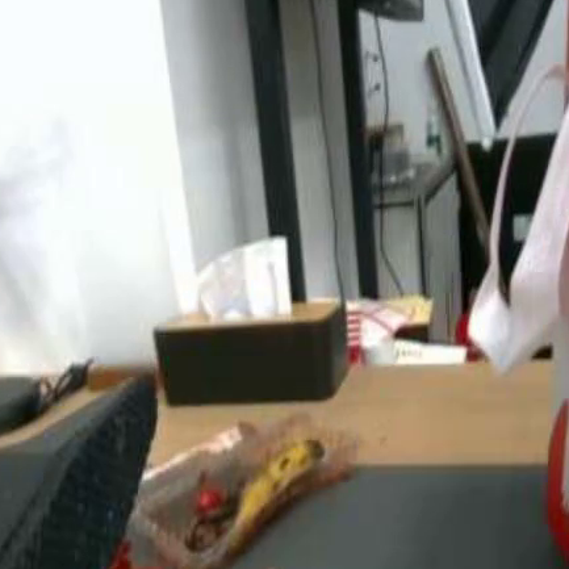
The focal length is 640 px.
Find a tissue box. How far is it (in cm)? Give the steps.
Pixel: (277, 358)
Opposite edges: (159, 360), (345, 349)
Span in the image = sqrt((345 - 159)^2 + (360 - 349)^2) = 186 px
Actual span: about 23.5 cm
Depth = focal length * actual span / span in the image = 640 * 23.5 / 186 = 80.9 cm
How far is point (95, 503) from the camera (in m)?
0.10
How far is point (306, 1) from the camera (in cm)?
115.3
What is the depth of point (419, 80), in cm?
266.6
